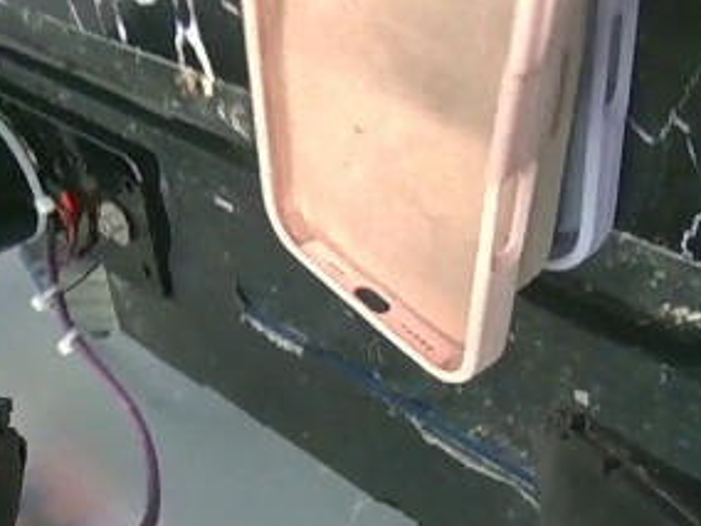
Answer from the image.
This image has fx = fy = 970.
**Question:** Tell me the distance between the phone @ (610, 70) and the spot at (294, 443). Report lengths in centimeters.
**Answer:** My estimate is 23.0 cm.

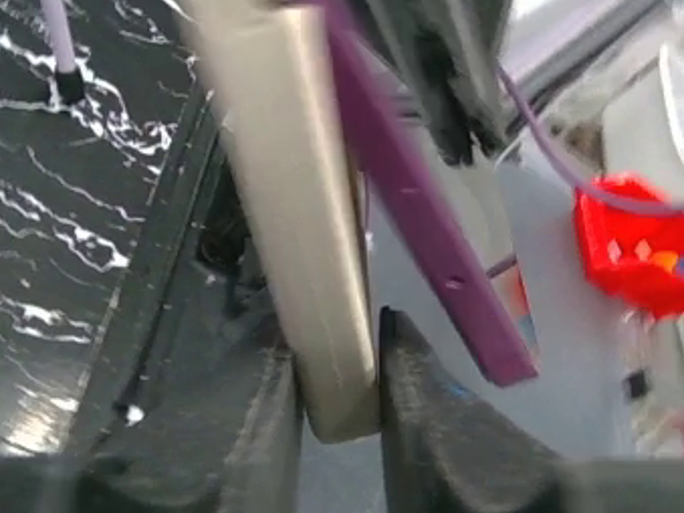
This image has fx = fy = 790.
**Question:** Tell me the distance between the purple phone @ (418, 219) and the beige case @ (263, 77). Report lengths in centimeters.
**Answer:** My estimate is 3.3 cm.

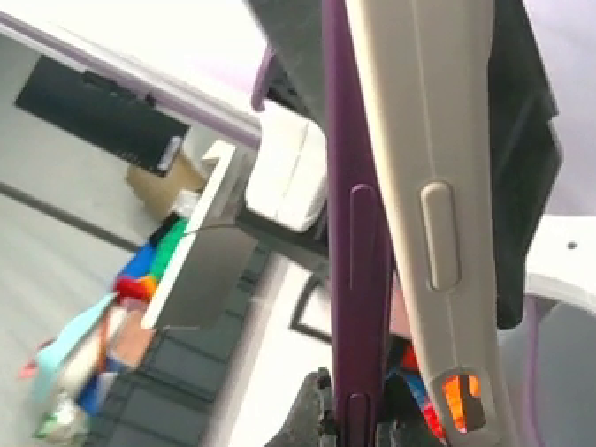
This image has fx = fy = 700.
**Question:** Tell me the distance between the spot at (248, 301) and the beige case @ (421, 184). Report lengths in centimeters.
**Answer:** My estimate is 281.4 cm.

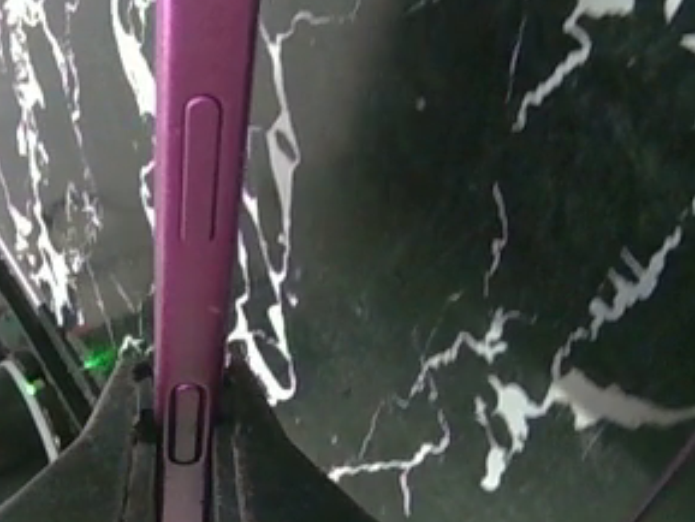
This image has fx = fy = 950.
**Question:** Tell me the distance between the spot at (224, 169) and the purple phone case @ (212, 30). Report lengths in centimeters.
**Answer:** My estimate is 1.4 cm.

